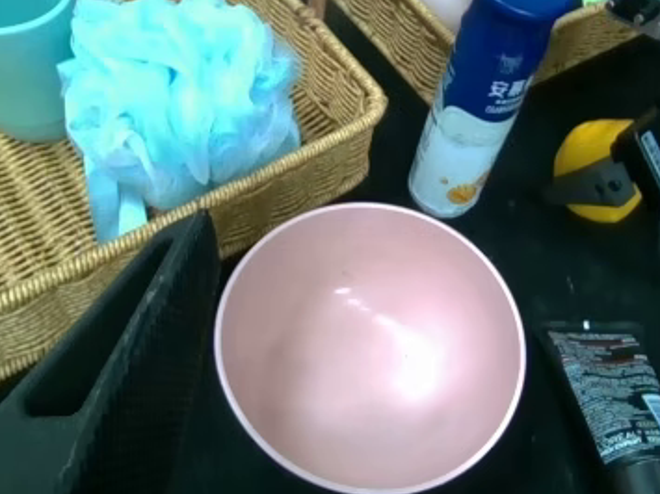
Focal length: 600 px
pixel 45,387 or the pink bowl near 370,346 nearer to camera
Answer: Pixel 45,387
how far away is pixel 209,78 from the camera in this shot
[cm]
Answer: 31.3 cm
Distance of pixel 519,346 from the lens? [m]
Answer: 0.287 m
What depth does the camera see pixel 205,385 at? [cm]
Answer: 33.7 cm
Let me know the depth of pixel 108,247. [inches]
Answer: 11.8 in
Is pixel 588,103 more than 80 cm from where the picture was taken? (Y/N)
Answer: N
